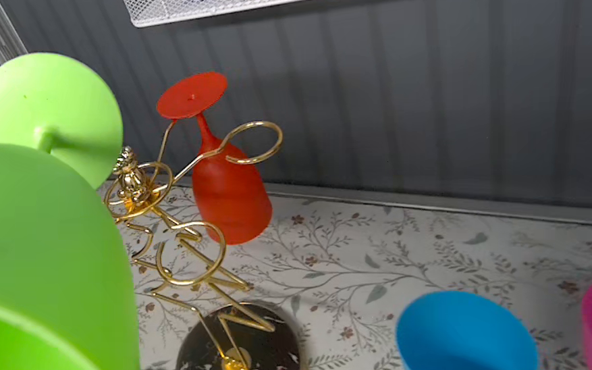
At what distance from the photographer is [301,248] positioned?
69.5 cm

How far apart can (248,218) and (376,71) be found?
25.3 cm

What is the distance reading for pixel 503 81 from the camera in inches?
23.55

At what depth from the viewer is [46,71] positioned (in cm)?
16.1

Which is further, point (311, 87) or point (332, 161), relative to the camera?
point (332, 161)

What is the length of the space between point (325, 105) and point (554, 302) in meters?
0.31

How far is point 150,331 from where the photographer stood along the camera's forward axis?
0.64m

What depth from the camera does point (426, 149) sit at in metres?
0.69

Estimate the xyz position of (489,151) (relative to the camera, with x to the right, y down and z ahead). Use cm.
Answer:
(22.2, -4.3, 66.8)

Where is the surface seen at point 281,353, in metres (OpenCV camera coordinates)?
(-0.024, 0.181, 0.567)

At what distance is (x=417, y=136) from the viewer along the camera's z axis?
2.240 feet

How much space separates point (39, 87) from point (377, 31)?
0.49m

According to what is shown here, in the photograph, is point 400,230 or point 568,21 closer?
point 568,21

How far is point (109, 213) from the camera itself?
10.3 centimetres

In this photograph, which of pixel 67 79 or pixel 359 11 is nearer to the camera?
pixel 67 79

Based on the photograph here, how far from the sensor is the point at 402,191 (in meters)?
0.76

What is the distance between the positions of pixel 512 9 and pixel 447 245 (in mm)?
264

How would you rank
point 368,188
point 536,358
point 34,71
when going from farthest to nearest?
point 368,188 → point 536,358 → point 34,71

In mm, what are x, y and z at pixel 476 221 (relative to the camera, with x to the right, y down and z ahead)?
(208, 38, 676)

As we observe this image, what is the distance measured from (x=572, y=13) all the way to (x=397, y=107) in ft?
0.62

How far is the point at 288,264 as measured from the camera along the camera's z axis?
67.9 centimetres

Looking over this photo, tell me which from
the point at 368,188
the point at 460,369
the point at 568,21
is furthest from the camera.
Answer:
the point at 368,188

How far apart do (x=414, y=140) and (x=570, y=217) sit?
17.5 centimetres
